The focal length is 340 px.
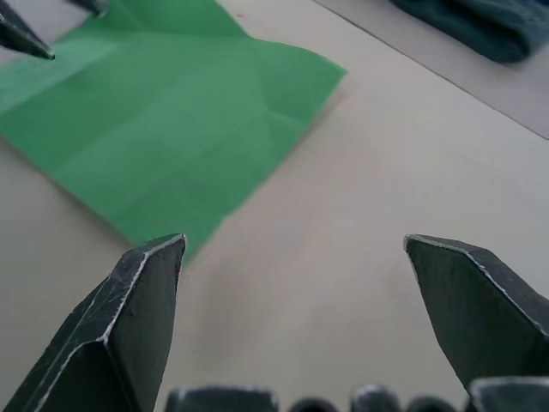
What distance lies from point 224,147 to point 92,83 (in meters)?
0.090

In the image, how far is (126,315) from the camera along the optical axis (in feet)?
0.202

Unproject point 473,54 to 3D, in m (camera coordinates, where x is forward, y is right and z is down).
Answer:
(0.288, 0.173, -0.130)

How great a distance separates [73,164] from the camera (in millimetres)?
165

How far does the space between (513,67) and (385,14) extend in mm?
121

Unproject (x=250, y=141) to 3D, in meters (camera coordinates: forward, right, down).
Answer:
(0.187, -0.013, -0.035)

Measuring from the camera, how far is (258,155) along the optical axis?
0.602 feet

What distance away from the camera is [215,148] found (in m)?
0.180

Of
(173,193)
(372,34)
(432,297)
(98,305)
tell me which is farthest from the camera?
(372,34)

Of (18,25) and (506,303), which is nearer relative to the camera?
(506,303)

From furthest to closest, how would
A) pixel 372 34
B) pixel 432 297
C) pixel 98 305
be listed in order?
pixel 372 34 > pixel 432 297 > pixel 98 305

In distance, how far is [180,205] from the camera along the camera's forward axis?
16.0cm

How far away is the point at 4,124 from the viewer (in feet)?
0.564

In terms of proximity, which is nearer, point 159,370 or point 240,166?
point 159,370

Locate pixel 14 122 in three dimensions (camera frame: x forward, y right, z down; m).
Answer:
(0.174, -0.137, -0.043)

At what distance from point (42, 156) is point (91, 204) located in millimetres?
41

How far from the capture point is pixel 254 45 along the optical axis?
0.229 m

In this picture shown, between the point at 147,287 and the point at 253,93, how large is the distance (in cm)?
16.1

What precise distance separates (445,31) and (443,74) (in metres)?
0.062

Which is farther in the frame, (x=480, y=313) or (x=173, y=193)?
(x=173, y=193)

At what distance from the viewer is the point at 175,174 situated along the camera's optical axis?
16.8 centimetres

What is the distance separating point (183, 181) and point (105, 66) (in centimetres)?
10.0

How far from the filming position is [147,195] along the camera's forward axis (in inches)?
6.31
